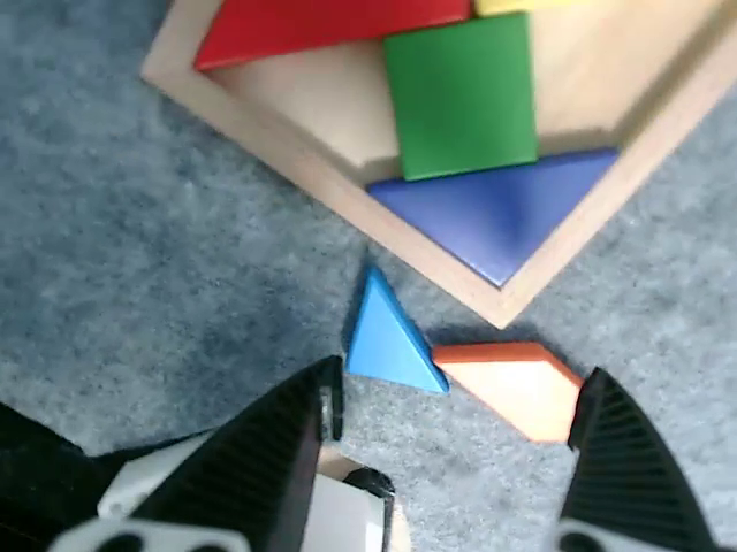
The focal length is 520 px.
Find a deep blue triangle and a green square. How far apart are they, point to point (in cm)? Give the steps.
Deep blue triangle: at (489, 217), depth ≈ 14.2 cm
Green square: at (458, 77), depth ≈ 12.8 cm
Gap across the image ≈ 3.4 cm
Depth gap = 14.2 - 12.8 = 1.4 cm
Total distance = sqrt(gap across the image^2 + depth gap^2) = sqrt(3.4^2 + 1.4^2) = 3.7 cm
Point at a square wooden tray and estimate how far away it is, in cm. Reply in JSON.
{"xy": [630, 71], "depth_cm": 13.1}
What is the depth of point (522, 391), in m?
0.164
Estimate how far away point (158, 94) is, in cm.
13.9
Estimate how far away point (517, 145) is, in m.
0.133
